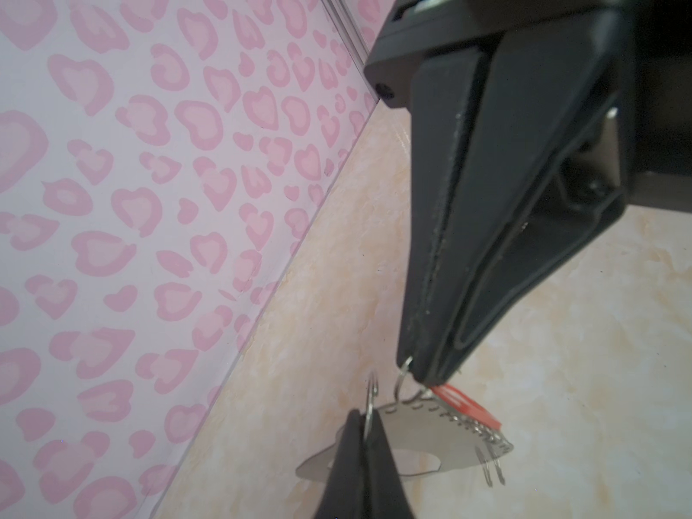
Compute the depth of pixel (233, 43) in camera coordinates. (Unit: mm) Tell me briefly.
The depth at pixel (233, 43) is 508 mm.
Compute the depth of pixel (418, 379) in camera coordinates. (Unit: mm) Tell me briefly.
The depth at pixel (418, 379) is 77 mm.
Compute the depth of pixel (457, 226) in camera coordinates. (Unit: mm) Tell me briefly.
The depth at pixel (457, 226) is 67 mm.
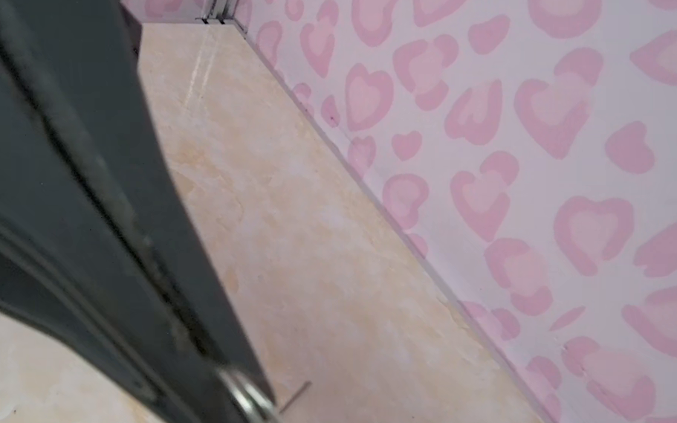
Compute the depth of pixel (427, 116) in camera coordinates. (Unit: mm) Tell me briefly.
The depth at pixel (427, 116) is 593 mm.
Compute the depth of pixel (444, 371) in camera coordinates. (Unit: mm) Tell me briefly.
The depth at pixel (444, 371) is 486 mm.
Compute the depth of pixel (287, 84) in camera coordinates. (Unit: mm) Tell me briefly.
The depth at pixel (287, 84) is 726 mm.
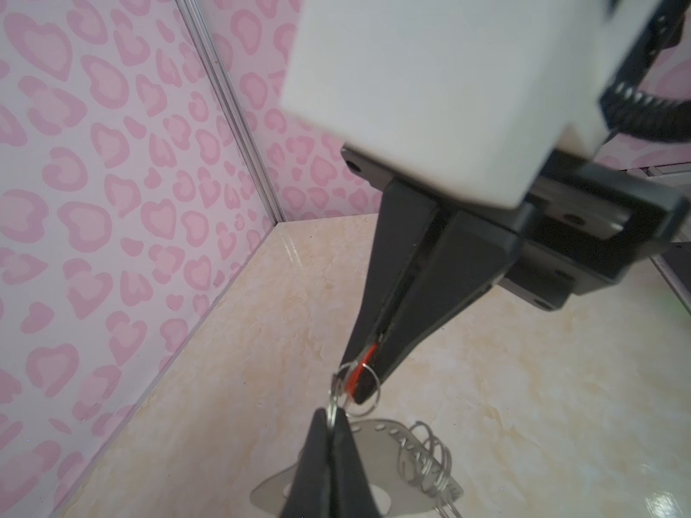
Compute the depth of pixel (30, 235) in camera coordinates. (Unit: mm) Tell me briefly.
The depth at pixel (30, 235) is 355 mm.
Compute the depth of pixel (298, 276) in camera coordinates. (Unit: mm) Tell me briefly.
The depth at pixel (298, 276) is 596 mm.
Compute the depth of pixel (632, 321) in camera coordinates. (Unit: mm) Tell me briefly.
The depth at pixel (632, 321) is 363 mm.
